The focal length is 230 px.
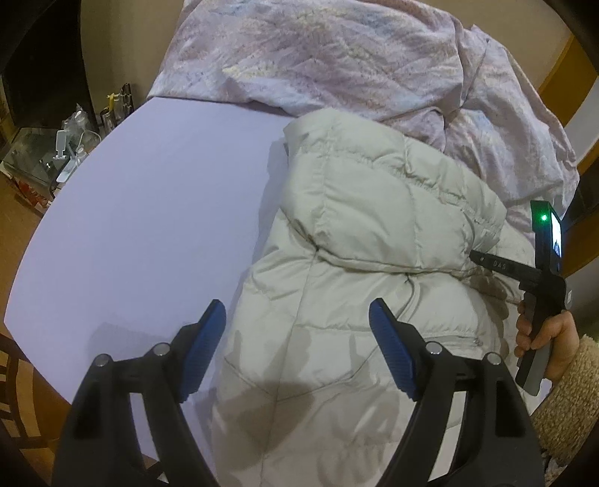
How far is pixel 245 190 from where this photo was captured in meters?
0.256

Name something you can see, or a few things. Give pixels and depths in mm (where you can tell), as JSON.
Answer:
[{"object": "crumpled pink patterned duvet", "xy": [356, 64], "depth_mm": 280}, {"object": "cluttered side table", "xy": [56, 157]}, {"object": "lavender bed sheet", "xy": [150, 210], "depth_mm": 215}]

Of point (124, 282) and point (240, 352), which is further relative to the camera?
point (124, 282)

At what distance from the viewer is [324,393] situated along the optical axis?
147 millimetres

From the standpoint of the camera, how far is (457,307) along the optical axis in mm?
195

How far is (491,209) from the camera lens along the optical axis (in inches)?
10.19

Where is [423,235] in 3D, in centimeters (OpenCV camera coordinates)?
(13.0, -0.9, 21.4)

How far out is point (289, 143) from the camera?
10.18 inches

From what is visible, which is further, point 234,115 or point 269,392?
point 234,115

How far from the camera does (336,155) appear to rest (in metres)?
0.228

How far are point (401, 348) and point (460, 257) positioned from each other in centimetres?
20.7

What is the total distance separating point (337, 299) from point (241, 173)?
0.607ft

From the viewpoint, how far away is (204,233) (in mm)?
220

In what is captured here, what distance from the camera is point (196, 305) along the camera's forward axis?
0.605ft

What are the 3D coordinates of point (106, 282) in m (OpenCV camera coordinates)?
(-0.188, 0.038, 0.166)

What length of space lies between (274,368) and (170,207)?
0.635 feet

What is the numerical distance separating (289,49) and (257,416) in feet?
1.523

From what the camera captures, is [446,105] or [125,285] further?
[446,105]
